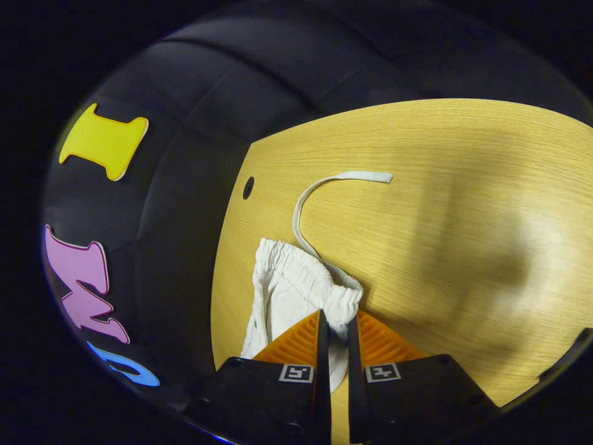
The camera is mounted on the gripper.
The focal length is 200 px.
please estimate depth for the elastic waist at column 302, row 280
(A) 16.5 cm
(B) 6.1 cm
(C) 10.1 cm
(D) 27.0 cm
A
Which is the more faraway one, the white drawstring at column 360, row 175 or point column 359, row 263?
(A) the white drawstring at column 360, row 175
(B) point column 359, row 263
A
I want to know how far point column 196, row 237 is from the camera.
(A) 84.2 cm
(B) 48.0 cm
B
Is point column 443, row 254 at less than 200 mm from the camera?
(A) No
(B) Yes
B
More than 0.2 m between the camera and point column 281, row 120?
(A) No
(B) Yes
B
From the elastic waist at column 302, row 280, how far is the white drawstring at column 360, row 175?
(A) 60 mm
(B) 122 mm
B
